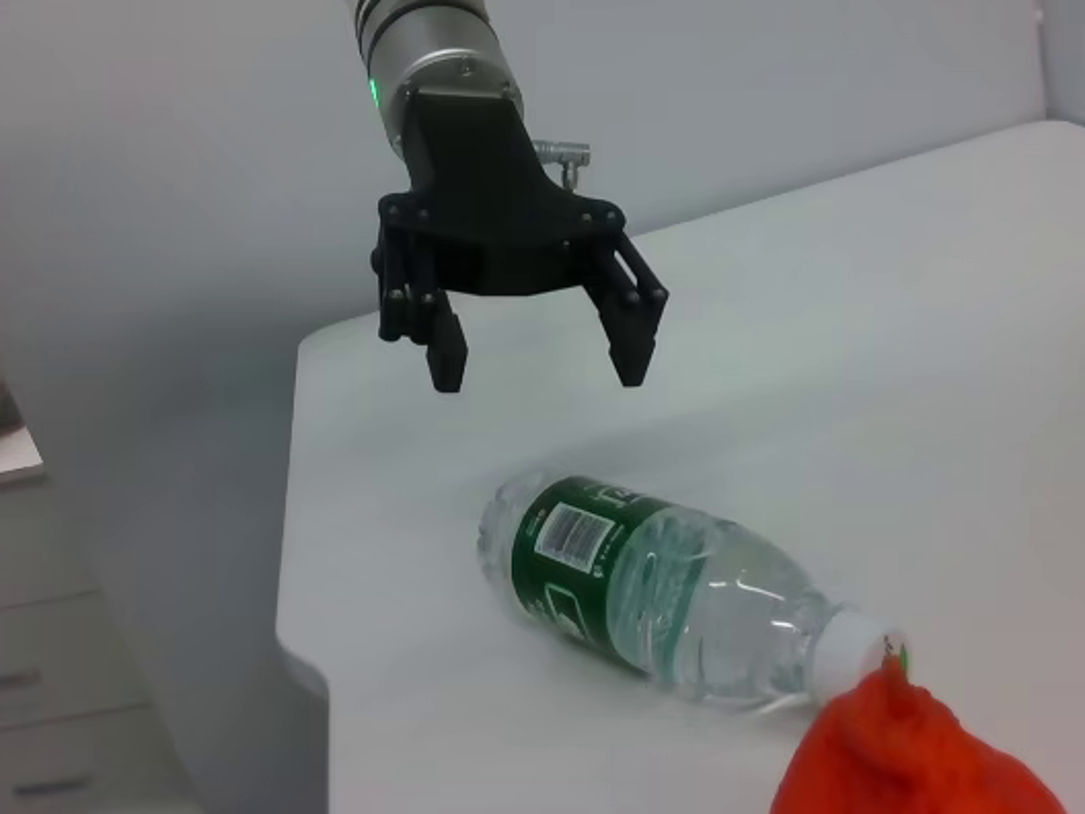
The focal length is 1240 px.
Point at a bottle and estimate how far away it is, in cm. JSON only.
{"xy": [672, 588], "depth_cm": 42.9}
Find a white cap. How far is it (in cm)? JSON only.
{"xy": [853, 644], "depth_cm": 39.1}
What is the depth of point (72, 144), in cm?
83.2
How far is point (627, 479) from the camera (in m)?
0.599
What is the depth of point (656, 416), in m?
0.654
